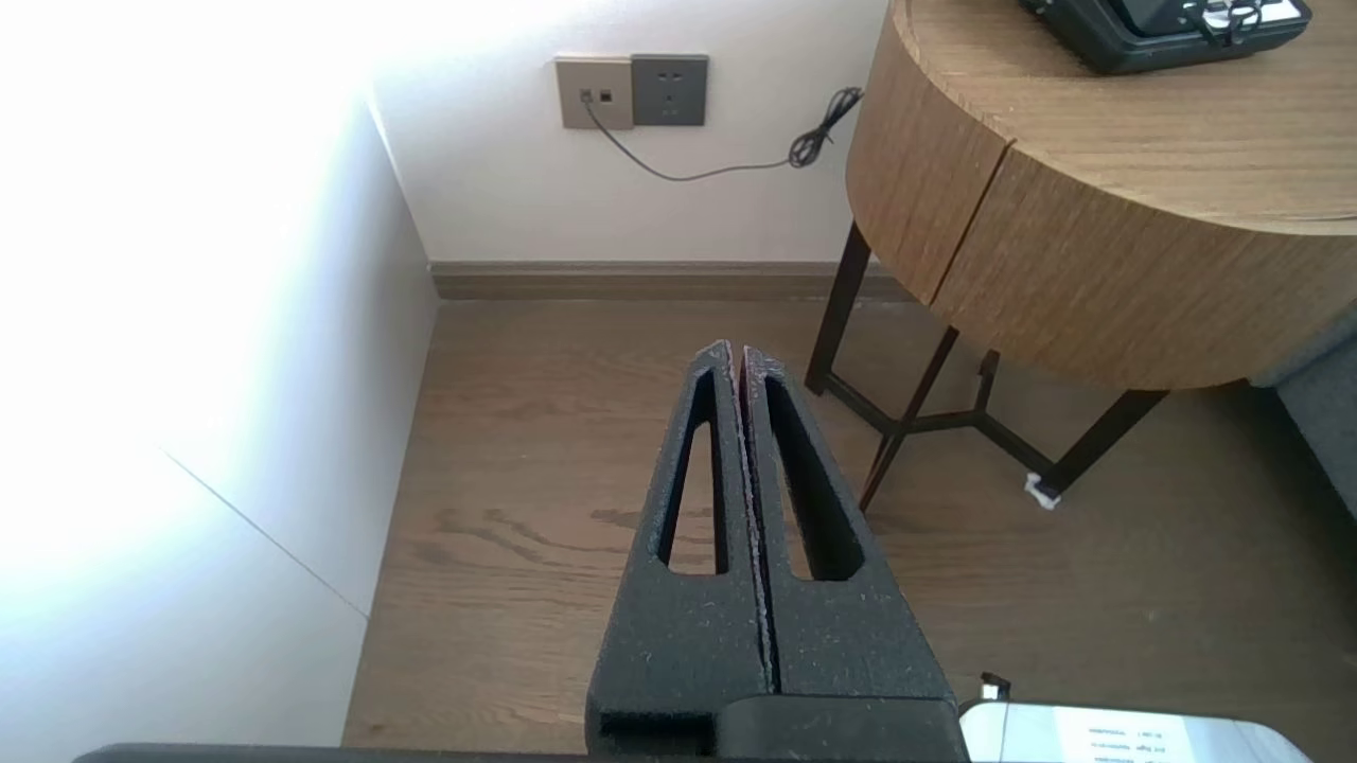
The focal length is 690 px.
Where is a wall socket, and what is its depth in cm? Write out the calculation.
Position in the image: (586, 75)
Edge pixels: (560, 93), (631, 93)
Size in pixels = 631 - 560 = 71 px
Real size ≈ 8.4 cm
Distance from the camera = focal length * real size / size in pixels = 690 * 8.4 / 71 = 81.6 cm
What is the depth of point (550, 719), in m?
0.768
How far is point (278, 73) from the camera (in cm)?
62.2
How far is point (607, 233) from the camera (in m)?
1.011
